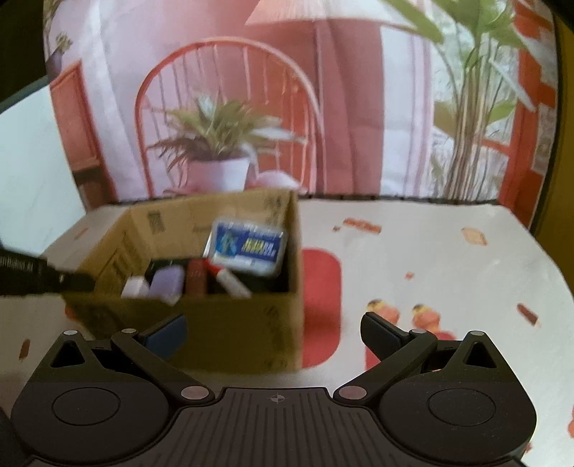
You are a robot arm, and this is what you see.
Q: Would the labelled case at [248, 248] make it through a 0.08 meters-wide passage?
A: yes
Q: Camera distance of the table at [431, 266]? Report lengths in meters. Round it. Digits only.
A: 0.30
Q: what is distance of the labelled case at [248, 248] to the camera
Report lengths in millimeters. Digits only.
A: 278
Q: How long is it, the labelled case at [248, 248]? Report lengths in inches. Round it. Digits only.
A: 3
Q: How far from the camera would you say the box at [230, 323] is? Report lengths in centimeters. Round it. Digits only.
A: 17
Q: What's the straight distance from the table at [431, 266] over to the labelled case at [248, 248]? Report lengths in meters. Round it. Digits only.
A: 0.23
